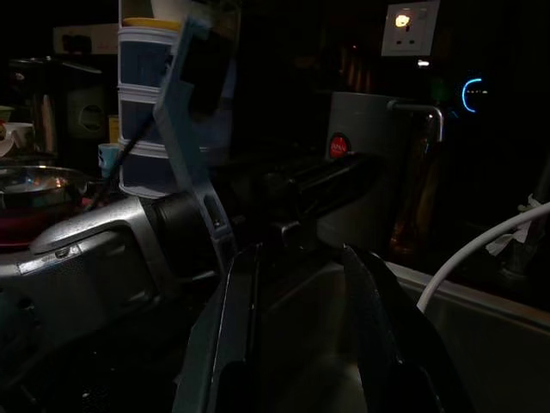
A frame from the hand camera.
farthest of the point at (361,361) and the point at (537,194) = the point at (537,194)
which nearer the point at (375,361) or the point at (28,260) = the point at (375,361)
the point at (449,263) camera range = 38.7 cm
